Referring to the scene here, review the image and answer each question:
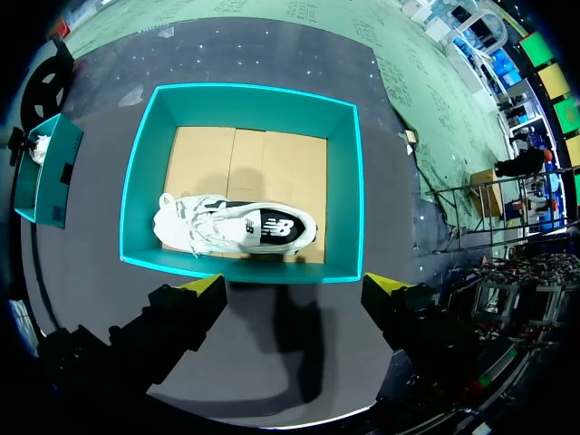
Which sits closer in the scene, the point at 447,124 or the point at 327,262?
the point at 327,262

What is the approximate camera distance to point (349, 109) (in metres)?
0.314

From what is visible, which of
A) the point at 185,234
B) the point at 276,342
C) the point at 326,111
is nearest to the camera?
the point at 185,234

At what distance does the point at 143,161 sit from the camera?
0.800ft

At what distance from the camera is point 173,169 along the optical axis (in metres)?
0.347

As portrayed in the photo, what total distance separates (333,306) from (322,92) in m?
1.482

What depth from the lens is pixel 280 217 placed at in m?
0.330

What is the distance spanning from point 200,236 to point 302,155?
27.1 cm

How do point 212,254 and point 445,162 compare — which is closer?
point 212,254

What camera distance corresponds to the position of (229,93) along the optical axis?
27.7 centimetres

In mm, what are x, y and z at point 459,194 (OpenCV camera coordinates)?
(1802, -158, 1527)

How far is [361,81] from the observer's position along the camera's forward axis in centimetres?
147.4

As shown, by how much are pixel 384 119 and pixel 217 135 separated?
62.90 inches

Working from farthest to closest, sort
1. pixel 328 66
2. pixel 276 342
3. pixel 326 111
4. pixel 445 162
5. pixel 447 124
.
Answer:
pixel 447 124, pixel 445 162, pixel 328 66, pixel 276 342, pixel 326 111

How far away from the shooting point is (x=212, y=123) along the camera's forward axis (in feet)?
1.188

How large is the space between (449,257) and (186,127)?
2374 mm

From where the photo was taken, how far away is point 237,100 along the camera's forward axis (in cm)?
29.5

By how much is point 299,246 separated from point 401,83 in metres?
2.413

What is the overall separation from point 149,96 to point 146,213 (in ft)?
1.150

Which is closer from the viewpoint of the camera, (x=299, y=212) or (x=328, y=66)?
(x=299, y=212)

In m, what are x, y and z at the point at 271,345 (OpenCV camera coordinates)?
(-0.052, 0.309, 0.352)

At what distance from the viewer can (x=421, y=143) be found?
1.548 m

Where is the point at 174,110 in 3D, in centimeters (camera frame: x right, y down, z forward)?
(-24.3, -20.0, 29.6)
